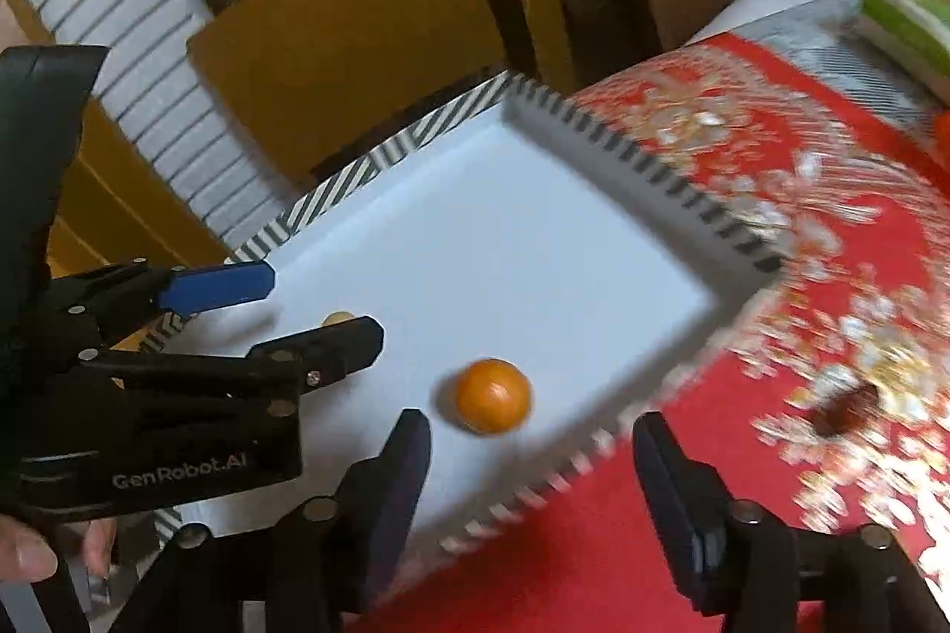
Q: Tell me how far into the scene the red cloth at pixel 612,608 sits, measured from the camera.
A: 15.0 centimetres
Q: Planning a pinch grasp: is the small orange at pixel 494,395 narrower than the 1 centimetre finger gap? Reply YES or NO.
A: NO
Q: Find the depth of the small orange at pixel 494,395.
A: 17.6 centimetres
Q: What's the distance between the red cloth at pixel 612,608 and the small orange at pixel 494,395?
A: 10.0 centimetres
